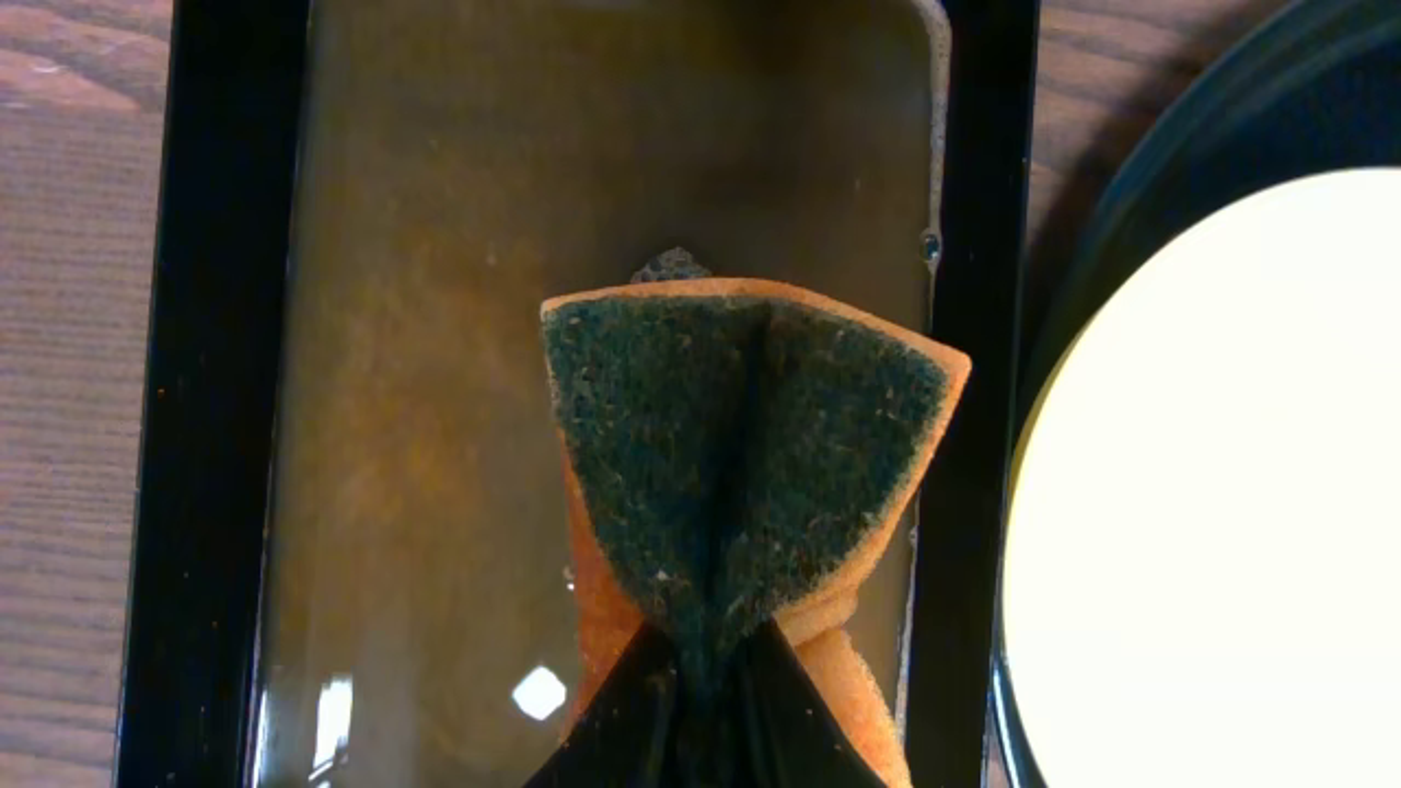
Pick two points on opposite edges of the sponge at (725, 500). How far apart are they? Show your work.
True size: about 4.9 cm
Endpoints: (690, 694), (766, 283)
Size in the image = sqrt((766 - 690)^2 + (694 - 283)^2) = 418 px
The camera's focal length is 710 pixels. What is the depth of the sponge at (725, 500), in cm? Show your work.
Distance from the camera = focal length * true size / size in the image = 710 * 4.9 / 418 = 8.3 cm
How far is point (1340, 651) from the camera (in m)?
0.195
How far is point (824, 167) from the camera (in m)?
0.195
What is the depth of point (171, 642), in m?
0.160
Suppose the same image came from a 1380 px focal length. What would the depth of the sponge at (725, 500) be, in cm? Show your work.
Distance from the camera = focal length * true size / size in the image = 1380 * 4.9 / 418 = 16.2 cm
